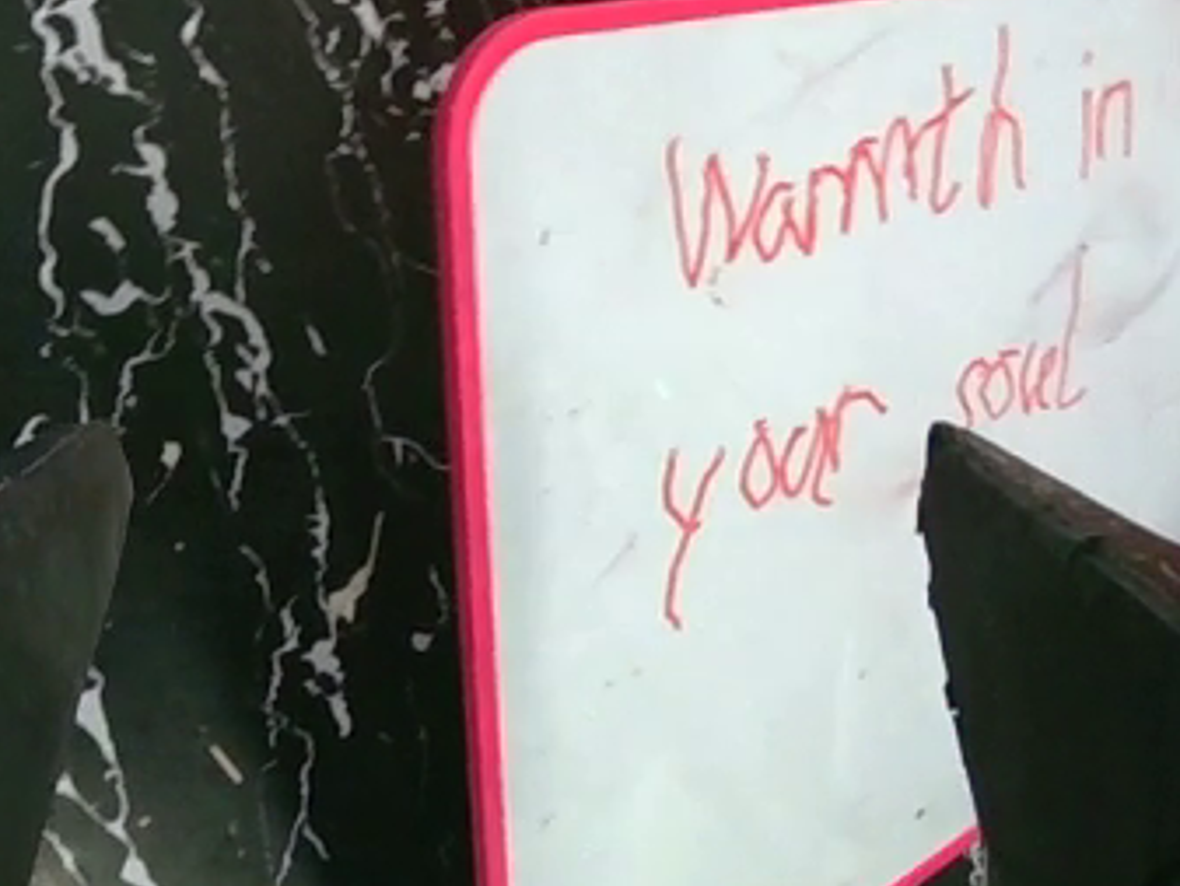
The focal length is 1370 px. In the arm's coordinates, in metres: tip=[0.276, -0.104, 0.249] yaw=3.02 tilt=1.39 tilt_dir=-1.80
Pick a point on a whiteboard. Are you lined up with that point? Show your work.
Whiteboard: at (775, 225)
Spot straight below the gripper: (26, 748)
Offset right in the picture: about 0.121 m
Offset up in the picture: about 0.108 m
Picture right, in the arm's axes = (cos(yaw), sin(yaw)) = (cos(3.02), sin(3.02)) = (-0.993, 0.121)
Picture up, in the arm's axes = (-sin(yaw), cos(yaw)) = (-0.121, -0.993)
Move = offset right * picture right + offset up * picture up = 0.121 * (-0.993, 0.121) + 0.108 * (-0.121, -0.993) = (-0.133, -0.093) m
Target = tip + move = (0.276, -0.104) + (-0.133, -0.093) = (0.143, -0.197) m
Distance to move = sqrt((-0.133)^2 + (-0.093)^2) = 0.162 m
Lined up (within 0.02 m)? 0.162 >= 0.02, so no
